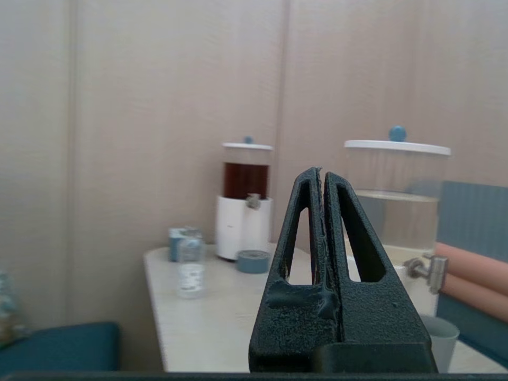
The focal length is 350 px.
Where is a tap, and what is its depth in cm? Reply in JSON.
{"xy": [433, 273], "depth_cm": 57.5}
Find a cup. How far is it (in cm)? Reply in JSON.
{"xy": [442, 331], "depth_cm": 56.7}
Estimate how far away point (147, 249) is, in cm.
143.7
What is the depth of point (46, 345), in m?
1.20
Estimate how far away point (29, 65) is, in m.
1.21
